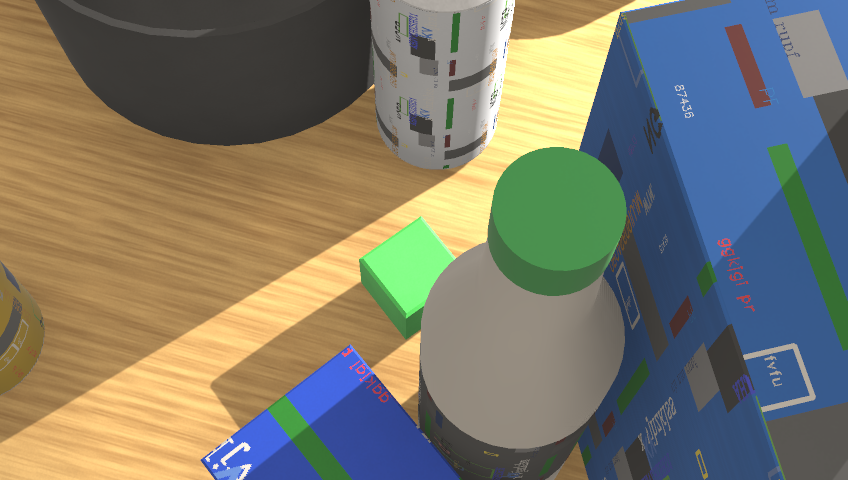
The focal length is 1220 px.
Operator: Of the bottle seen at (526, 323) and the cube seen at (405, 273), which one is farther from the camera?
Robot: the cube
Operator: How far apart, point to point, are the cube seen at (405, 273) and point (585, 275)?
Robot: approx. 21.0 centimeters
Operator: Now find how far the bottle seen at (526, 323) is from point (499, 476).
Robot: approx. 12.3 centimeters
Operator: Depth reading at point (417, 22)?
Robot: approx. 41.7 centimeters
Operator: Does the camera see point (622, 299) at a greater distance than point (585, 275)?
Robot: yep
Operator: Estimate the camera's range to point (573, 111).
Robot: approx. 54.0 centimeters
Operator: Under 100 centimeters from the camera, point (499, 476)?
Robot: yep
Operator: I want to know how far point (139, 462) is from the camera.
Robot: approx. 48.1 centimeters
